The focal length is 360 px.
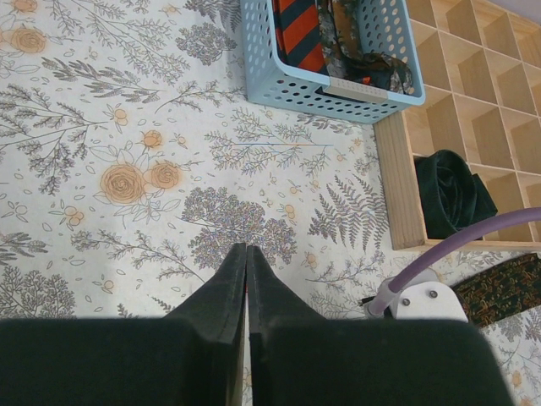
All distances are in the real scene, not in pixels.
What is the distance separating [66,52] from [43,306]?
0.779 feet

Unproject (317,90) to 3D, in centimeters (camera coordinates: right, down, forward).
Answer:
(5.0, -12.3, 39.9)

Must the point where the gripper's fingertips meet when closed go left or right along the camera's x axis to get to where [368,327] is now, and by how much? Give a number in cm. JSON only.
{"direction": "right", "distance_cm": 1.8}

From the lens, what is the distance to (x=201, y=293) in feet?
0.307

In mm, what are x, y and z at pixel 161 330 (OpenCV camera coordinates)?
(-10, 12, 32)

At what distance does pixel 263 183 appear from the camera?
405 millimetres

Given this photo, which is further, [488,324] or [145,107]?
[488,324]

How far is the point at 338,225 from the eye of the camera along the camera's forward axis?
439 millimetres

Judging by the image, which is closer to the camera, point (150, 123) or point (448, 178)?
point (150, 123)

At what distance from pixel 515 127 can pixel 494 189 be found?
0.496 feet

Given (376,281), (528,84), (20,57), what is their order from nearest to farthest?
(20,57), (376,281), (528,84)

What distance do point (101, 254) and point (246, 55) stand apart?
0.890 feet

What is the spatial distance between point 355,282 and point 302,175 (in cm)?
13.9

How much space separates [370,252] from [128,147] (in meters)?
0.302

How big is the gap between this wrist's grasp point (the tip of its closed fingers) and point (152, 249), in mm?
209

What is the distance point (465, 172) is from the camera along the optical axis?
473 mm

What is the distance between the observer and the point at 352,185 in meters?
0.467

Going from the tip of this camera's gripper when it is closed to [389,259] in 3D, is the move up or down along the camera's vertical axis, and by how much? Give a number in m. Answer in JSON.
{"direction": "down", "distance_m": 0.050}

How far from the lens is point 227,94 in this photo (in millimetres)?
415

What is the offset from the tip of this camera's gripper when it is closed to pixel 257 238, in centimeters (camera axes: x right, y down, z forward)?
(-0.5, 1.7, 23.5)

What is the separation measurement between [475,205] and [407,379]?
51.4cm

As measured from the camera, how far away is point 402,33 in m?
0.472

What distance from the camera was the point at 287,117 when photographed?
1.468 ft

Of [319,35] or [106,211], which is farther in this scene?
[319,35]

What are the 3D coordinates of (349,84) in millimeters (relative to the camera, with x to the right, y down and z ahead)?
(82, -125, 386)

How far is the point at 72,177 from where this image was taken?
314 mm

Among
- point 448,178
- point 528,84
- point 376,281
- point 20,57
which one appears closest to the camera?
point 20,57
